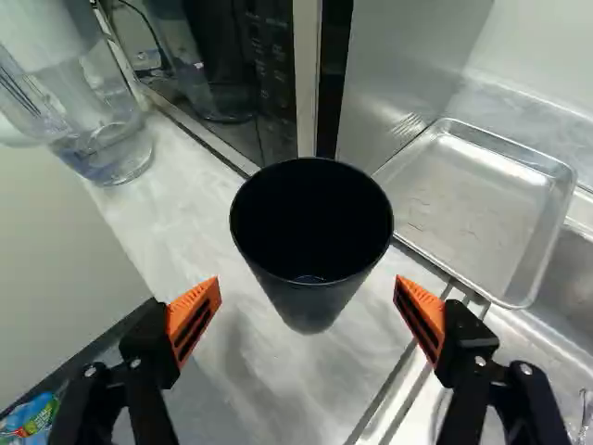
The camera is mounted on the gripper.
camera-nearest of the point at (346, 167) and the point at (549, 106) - the point at (346, 167)
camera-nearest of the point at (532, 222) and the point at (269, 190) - the point at (269, 190)
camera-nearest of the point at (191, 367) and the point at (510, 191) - the point at (510, 191)
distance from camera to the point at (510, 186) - 13.5 in
